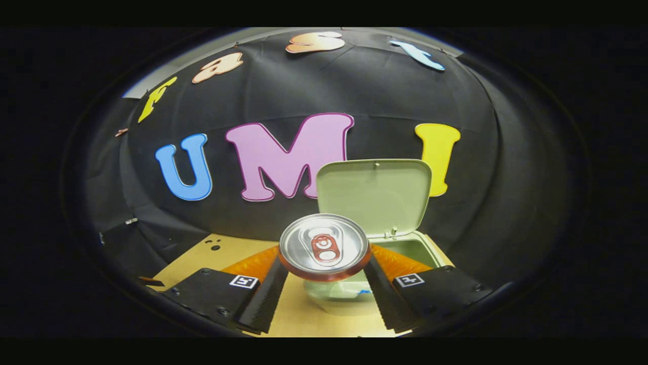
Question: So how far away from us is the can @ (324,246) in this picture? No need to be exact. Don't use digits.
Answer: ten centimetres

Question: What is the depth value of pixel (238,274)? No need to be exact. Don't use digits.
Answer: eight centimetres

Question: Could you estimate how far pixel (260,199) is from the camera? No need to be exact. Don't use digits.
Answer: fifty centimetres

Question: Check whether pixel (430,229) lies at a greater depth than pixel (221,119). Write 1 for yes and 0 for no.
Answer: 1

